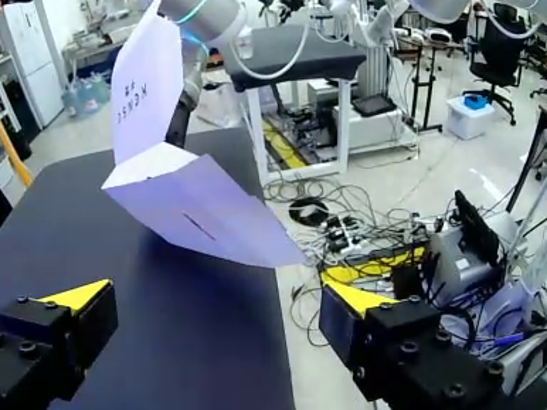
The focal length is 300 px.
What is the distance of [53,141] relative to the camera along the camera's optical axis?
2.814 metres

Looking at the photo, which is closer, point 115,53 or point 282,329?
point 282,329

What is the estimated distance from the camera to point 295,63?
4.200 feet

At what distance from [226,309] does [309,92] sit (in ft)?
7.125

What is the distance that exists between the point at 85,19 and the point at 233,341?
5.469 metres

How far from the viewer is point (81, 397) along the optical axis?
0.279m

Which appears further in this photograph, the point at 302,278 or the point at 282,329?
the point at 302,278

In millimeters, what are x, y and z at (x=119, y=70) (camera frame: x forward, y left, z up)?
(341, 206, 185)

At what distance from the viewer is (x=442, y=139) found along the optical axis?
2.084m

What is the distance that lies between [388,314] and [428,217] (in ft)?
5.320

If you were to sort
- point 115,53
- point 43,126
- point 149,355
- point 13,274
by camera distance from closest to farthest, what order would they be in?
point 149,355
point 13,274
point 43,126
point 115,53

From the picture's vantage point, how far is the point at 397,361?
0.243 ft

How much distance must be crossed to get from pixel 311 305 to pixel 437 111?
229.9 centimetres

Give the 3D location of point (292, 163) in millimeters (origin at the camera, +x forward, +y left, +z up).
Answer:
(1962, -128, 268)

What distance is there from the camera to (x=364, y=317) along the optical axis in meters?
0.099

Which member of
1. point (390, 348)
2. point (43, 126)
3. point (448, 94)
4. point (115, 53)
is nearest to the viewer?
point (390, 348)

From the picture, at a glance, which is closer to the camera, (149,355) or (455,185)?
(149,355)

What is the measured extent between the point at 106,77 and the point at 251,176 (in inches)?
170.99

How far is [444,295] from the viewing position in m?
0.948

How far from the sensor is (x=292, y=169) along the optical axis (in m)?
1.842

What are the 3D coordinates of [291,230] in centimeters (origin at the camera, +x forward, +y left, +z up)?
(153.7, -9.2, -13.1)

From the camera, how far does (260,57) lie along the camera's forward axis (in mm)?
1378

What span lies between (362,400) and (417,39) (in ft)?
6.596
